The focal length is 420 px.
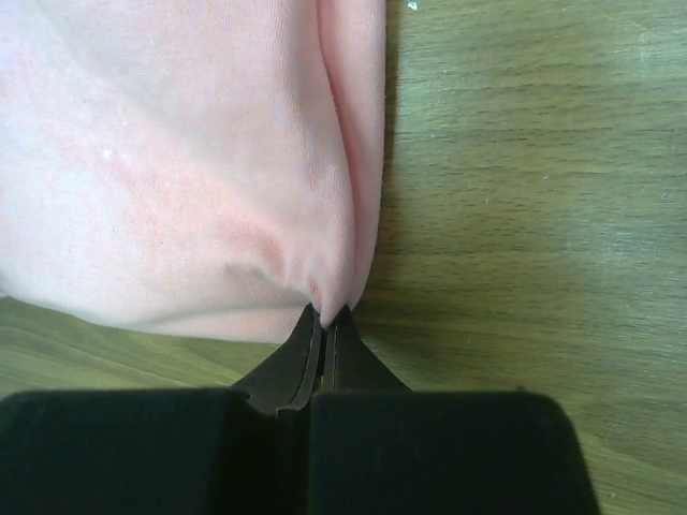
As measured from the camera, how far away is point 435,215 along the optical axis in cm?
12.9

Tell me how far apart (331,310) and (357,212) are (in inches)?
1.23

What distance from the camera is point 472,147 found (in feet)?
0.389

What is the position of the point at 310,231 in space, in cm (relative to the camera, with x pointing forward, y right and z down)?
(13.3, -1.1, -0.9)

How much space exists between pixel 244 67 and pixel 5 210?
148 millimetres

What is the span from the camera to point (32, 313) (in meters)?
0.237

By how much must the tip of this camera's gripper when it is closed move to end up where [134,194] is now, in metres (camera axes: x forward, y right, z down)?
(0.010, -0.074, -0.044)

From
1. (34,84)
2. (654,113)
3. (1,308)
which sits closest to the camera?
(654,113)

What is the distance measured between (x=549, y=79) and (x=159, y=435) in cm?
11.6

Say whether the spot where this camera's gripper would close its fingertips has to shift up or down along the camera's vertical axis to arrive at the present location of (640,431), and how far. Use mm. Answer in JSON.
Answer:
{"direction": "down", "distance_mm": 32}

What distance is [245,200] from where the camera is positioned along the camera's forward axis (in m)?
0.141

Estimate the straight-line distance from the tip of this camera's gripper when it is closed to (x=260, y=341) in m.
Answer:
0.033

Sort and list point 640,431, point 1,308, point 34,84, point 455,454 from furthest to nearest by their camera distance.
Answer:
1. point 1,308
2. point 34,84
3. point 640,431
4. point 455,454

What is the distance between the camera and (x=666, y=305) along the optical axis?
11.2 centimetres

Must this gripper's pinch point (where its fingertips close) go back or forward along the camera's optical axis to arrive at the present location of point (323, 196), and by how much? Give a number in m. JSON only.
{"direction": "back", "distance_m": 0.022}

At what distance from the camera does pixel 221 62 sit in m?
0.124

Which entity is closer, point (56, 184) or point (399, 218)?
point (399, 218)

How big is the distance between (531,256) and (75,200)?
17.4 cm

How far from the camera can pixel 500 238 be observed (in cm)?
12.4

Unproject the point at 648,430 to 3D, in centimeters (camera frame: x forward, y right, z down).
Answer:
(12.4, 9.0, 5.1)

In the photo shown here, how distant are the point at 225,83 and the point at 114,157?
6.2 cm

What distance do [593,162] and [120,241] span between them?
16.4 cm

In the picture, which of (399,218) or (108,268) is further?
(108,268)

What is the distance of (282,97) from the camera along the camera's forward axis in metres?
0.120

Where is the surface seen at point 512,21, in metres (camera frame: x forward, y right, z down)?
(0.105, 0.042, -0.060)

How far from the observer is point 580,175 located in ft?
0.362
